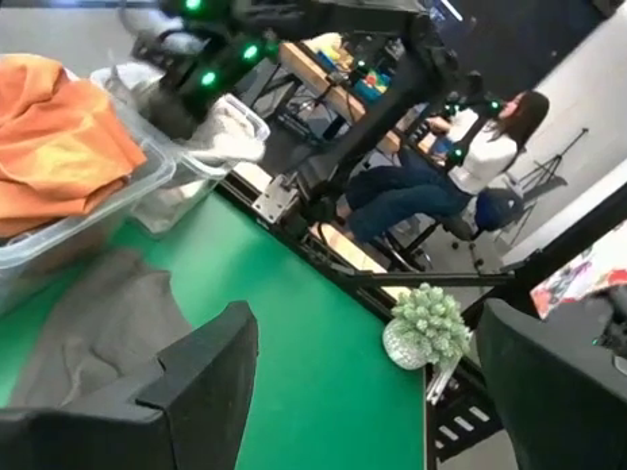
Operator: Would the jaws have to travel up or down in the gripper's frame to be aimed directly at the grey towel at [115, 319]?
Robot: Down.
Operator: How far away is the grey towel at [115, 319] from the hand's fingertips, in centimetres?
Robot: 44.6 cm.
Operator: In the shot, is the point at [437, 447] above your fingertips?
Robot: No.
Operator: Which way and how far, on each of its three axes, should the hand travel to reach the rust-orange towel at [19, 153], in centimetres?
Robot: 26.8 cm to the left, 0.6 cm up, 27.1 cm forward.
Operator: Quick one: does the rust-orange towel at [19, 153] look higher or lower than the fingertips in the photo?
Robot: Higher.
